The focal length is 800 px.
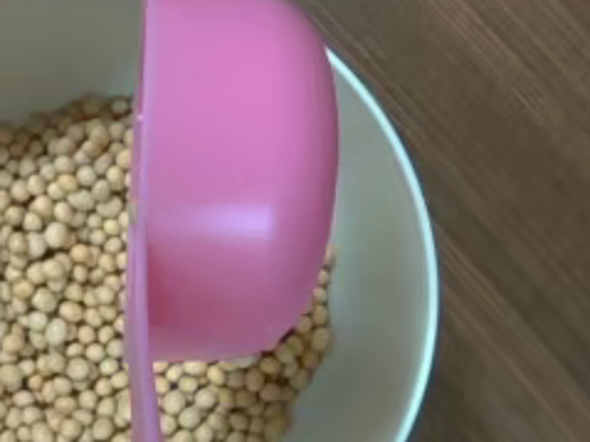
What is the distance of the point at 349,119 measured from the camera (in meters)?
0.214

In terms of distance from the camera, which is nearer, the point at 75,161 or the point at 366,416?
the point at 366,416

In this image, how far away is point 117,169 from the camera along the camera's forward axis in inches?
9.47

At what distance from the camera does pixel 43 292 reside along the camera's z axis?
0.236 metres

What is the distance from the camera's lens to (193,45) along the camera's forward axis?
0.409ft

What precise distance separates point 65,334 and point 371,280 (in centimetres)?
9.3

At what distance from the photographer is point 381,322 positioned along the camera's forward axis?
8.81 inches

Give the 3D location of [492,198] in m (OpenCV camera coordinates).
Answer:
(0.072, -0.008, 0.315)

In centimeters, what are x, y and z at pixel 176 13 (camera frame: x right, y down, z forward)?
(-1.9, -3.3, 12.9)

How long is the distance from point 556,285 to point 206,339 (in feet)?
0.703

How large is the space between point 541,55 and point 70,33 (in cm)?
18.5

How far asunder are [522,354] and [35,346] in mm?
178

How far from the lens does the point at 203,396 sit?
0.786ft

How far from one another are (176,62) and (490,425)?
224mm

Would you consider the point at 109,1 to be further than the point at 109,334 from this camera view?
No

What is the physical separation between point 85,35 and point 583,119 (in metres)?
0.193

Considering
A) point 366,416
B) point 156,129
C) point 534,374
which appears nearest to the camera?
point 156,129

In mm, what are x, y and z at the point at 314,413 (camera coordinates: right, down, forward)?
(5, 58, 240)

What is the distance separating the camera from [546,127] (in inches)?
12.64

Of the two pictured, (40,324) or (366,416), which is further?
(40,324)

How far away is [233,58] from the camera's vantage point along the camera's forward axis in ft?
0.405

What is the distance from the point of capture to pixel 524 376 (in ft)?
1.007

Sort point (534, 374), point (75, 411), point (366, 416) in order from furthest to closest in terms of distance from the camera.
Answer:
point (534, 374) > point (75, 411) > point (366, 416)
